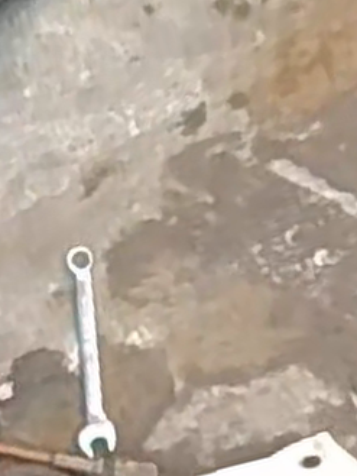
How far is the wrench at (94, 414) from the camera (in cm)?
74.9
